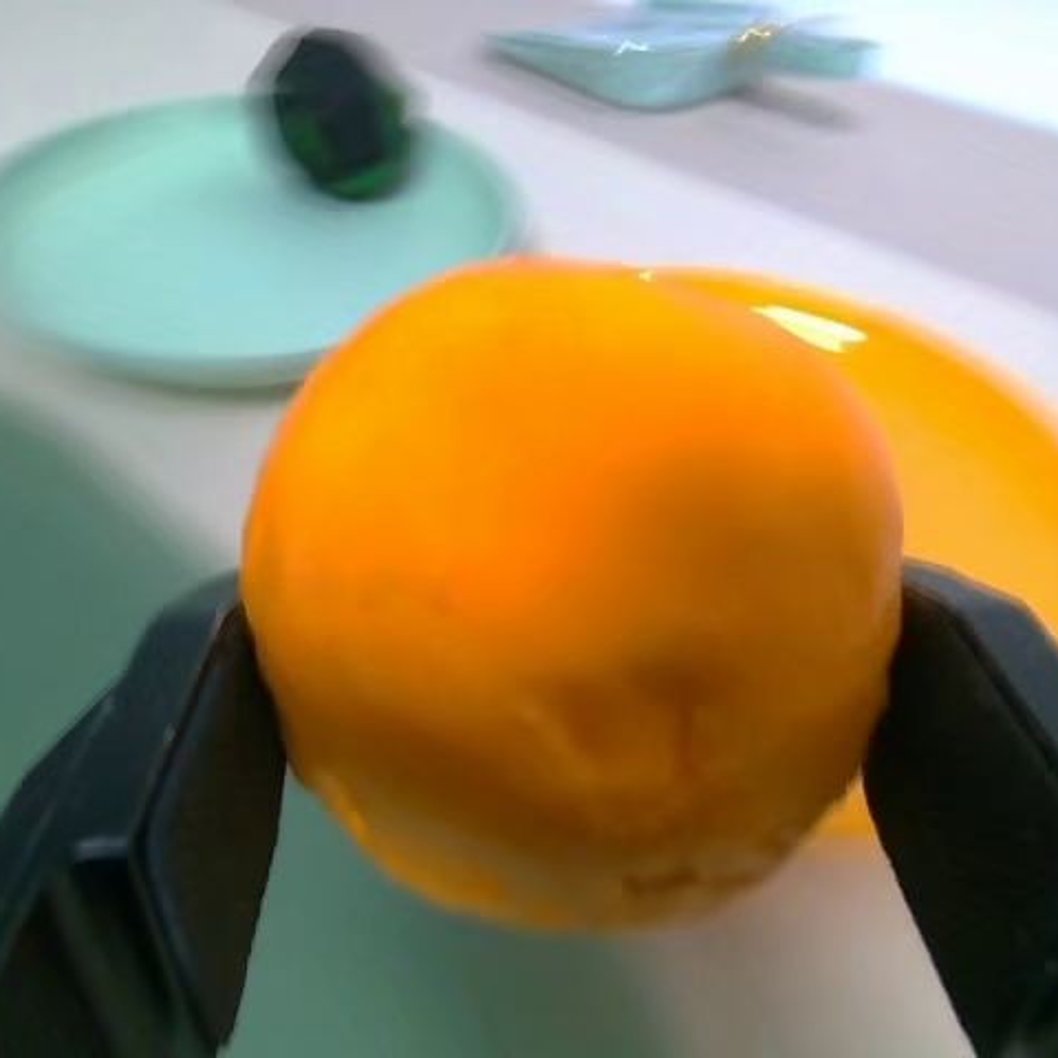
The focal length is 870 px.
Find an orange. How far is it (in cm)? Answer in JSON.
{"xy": [571, 563], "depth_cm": 6.6}
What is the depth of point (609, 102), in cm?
44.5
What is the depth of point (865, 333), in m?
0.278
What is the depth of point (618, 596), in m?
0.066
